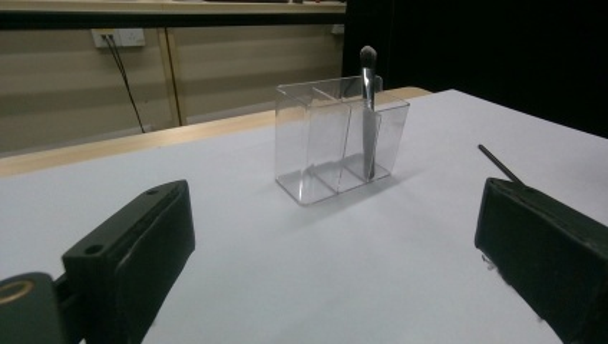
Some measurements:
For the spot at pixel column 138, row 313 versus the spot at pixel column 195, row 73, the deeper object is the spot at pixel column 195, row 73.
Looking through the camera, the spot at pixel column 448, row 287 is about 9.0 inches away.
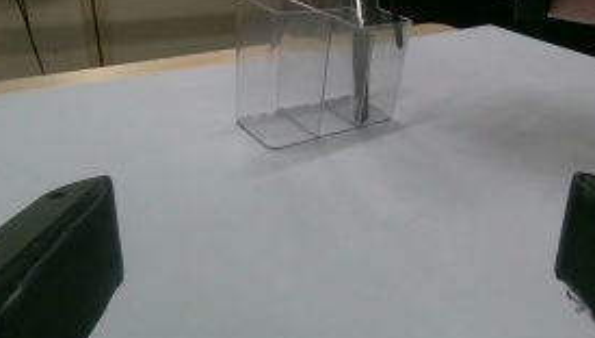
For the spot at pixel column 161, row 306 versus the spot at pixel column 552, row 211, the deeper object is the spot at pixel column 552, row 211.
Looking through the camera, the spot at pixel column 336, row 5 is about 14.9 inches away.
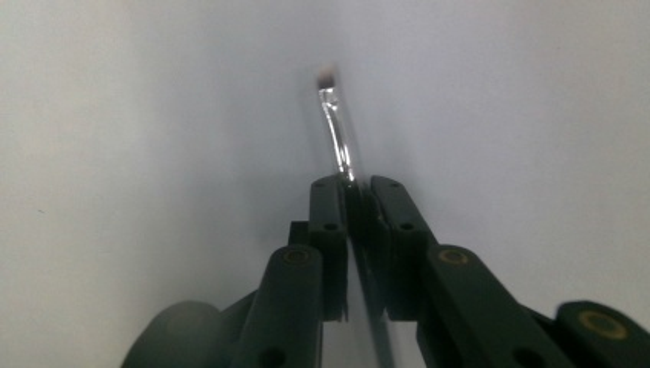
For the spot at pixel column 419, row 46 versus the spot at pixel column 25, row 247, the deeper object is the spot at pixel column 25, row 247.
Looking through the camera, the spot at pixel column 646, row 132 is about 3.9 inches away.
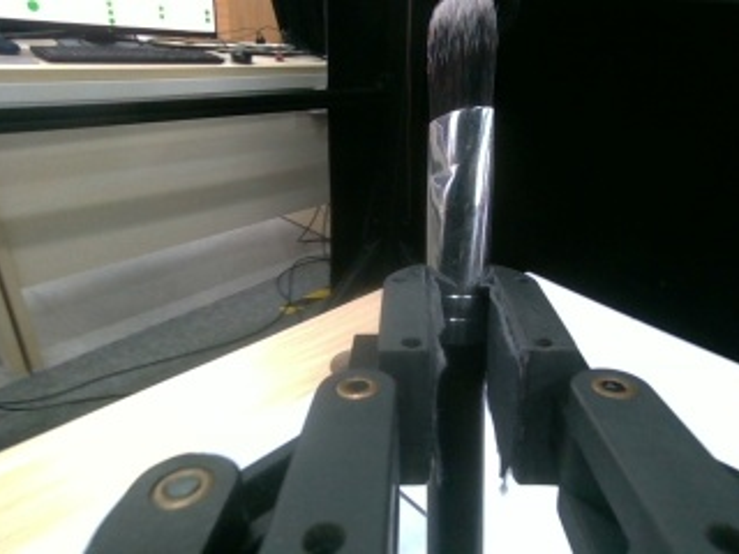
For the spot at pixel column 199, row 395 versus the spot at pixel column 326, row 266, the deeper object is the spot at pixel column 326, row 266.
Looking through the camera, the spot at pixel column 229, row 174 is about 61.1 inches away.
